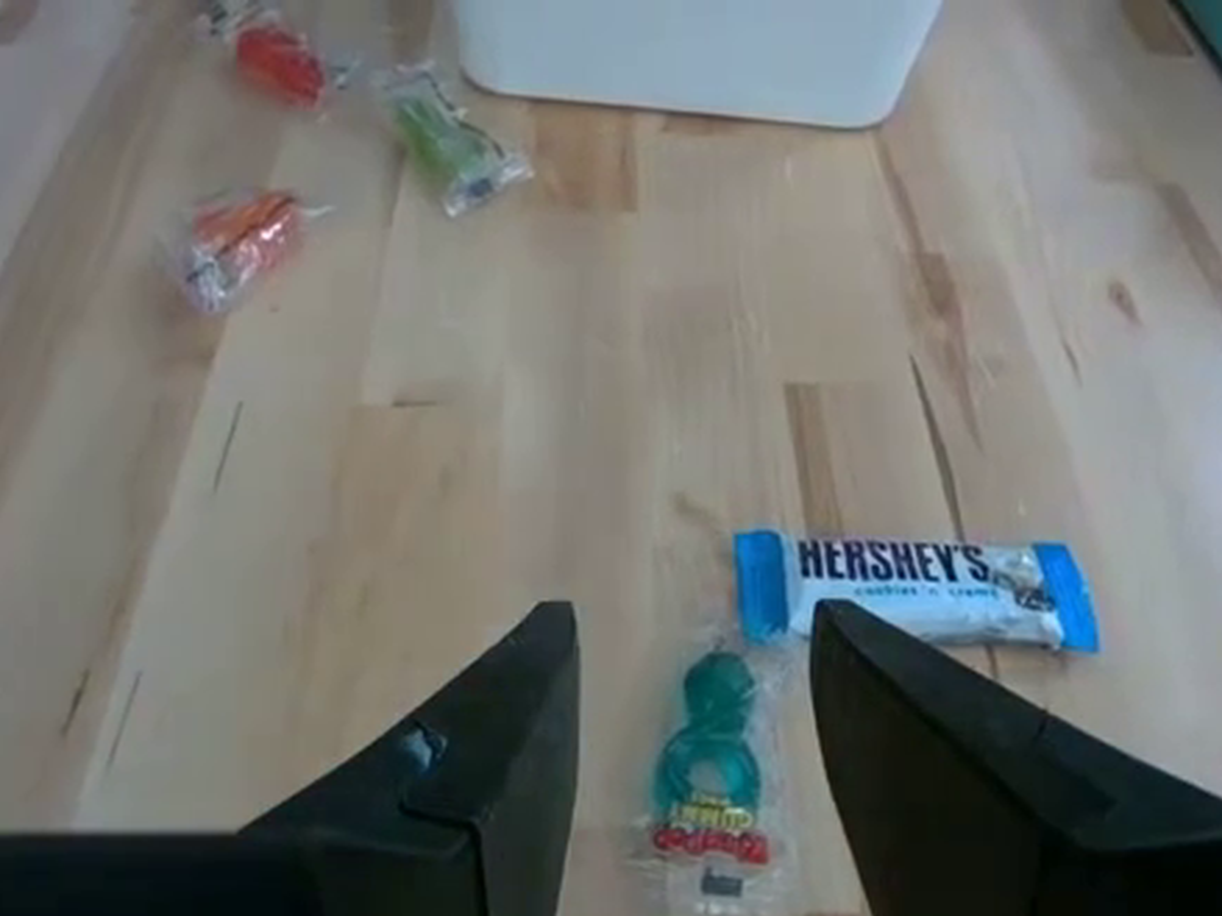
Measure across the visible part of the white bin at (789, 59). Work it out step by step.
True size ≈ 17.2 cm
Opposite edges: (463, 64), (911, 64)
Size in pixels = 911 - 463 = 448 px
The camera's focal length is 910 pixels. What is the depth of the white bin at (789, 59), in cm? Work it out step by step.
Depth = focal length * true size / size in pixels = 910 * 17.2 / 448 = 34.9 cm
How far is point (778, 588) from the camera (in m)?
0.238
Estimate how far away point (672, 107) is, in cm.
36.1
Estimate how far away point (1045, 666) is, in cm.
23.8
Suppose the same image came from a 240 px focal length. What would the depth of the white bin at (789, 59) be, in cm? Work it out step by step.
Depth = focal length * true size / size in pixels = 240 * 17.2 / 448 = 9.2 cm
